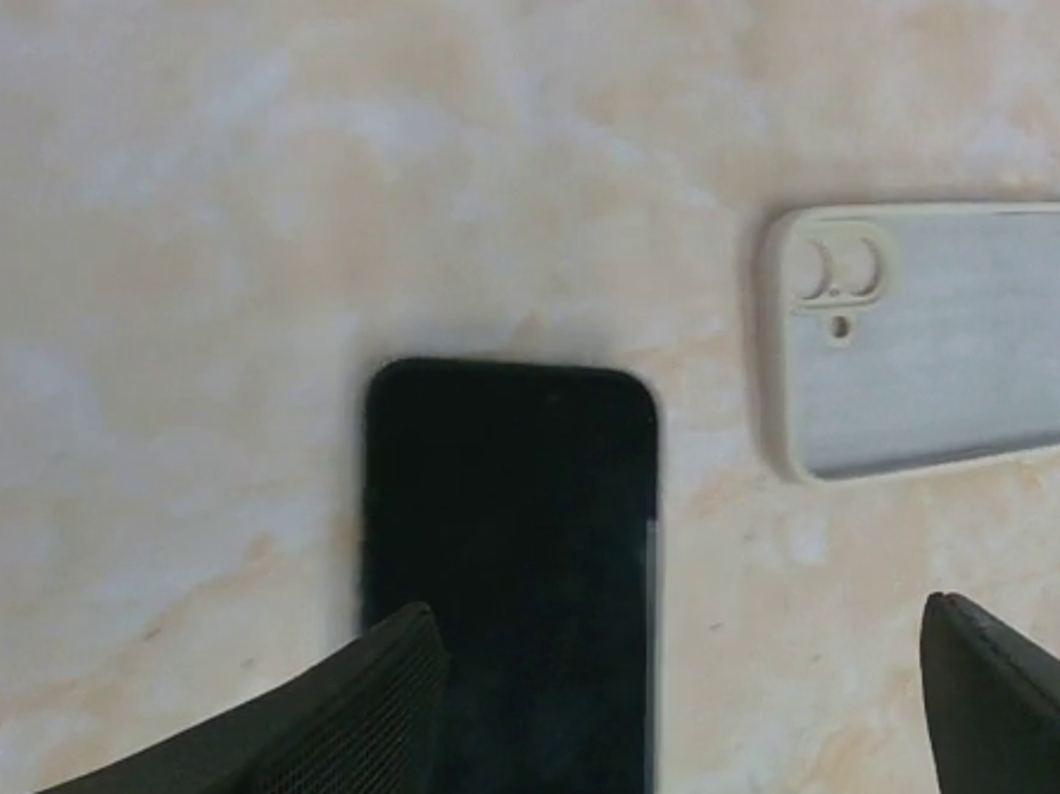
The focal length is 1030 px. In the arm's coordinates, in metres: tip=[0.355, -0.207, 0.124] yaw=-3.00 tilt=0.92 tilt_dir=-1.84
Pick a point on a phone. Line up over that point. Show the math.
Phone: pixel (509, 493)
Going straight down, the gripper lands at: (488, 552)
Offset right in the image: about 0.005 m
Offset up in the image: about 0.013 m
Image right, in the arm's axes = (cos(yaw), sin(yaw)) = (cos(-3.00), sin(-3.00)) = (-0.990, -0.141)
Image up, in the arm's axes = (-sin(yaw), cos(yaw)) = (0.141, -0.990)
Move = offset right * image right + offset up * image up = 0.005 * (-0.990, -0.141) + 0.013 * (0.141, -0.990) = (-0.003, -0.014) m
Goal = tip + move = (0.355, -0.207) + (-0.003, -0.014) = (0.352, -0.221) m
Distance to move = sqrt((-0.003)^2 + (-0.014)^2) = 0.014 m
Lined up before moving (within 0.02 m)? 0.014 < 0.02, so yes
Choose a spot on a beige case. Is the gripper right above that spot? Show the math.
Beige case: pixel (958, 314)
Going straight down, the gripper lands at: (488, 552)
Offset right in the image: about 0.147 m
Offset up in the image: about 0.064 m
Image right, in the arm's axes = (cos(yaw), sin(yaw)) = (cos(-3.00), sin(-3.00)) = (-0.990, -0.141)
Image up, in the arm's axes = (-sin(yaw), cos(yaw)) = (0.141, -0.990)
Move = offset right * image right + offset up * image up = 0.147 * (-0.990, -0.141) + 0.064 * (0.141, -0.990) = (-0.137, -0.084) m
Goal = tip + move = (0.355, -0.207) + (-0.137, -0.084) = (0.218, -0.291) m
Distance to move = sqrt((-0.137)^2 + (-0.084)^2) = 0.161 m
Lined up (within 0.02 m)? 0.161 >= 0.02, so no
